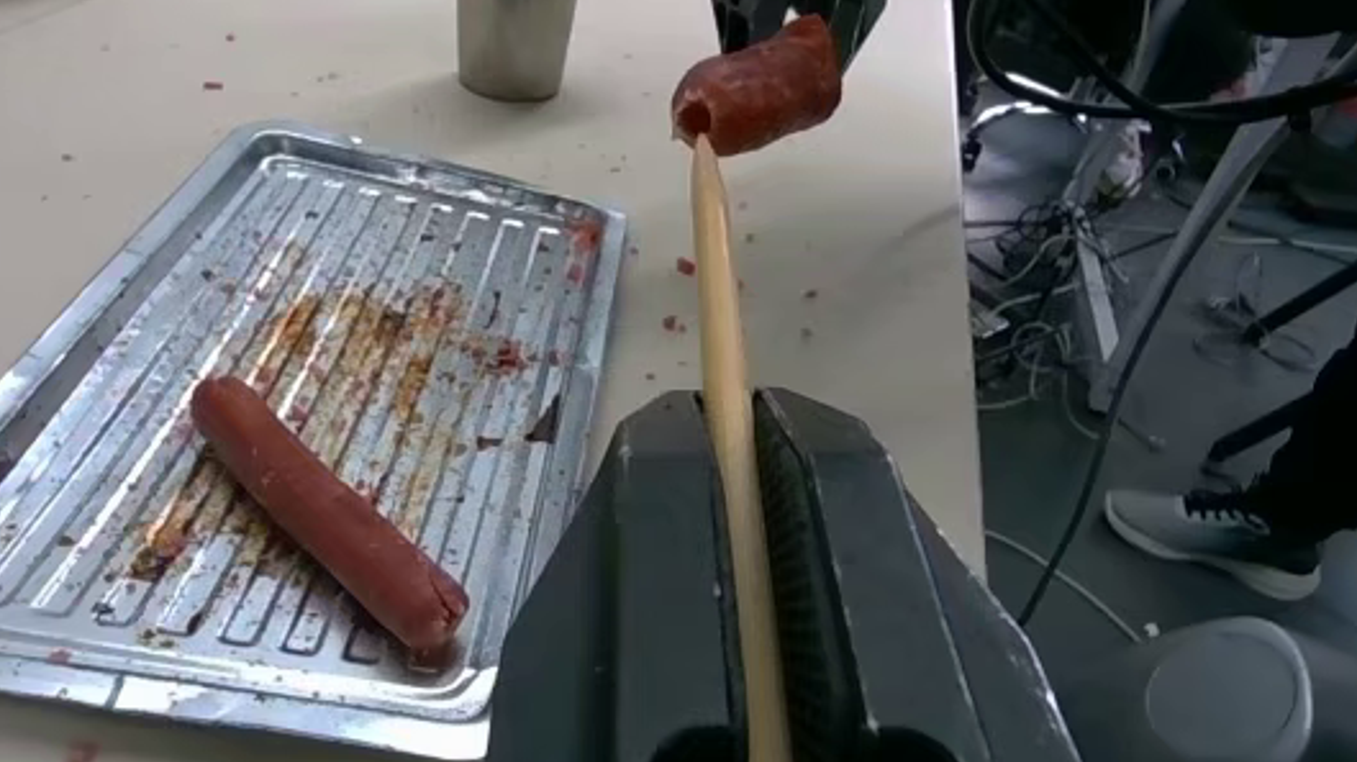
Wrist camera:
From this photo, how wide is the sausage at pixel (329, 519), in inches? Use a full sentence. A gripper closing on the sausage at pixel (329, 519) needs an opening of about 0.6 inches.
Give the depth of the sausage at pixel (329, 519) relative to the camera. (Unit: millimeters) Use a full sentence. In camera coordinates, the sausage at pixel (329, 519) has a depth of 218 millimeters.
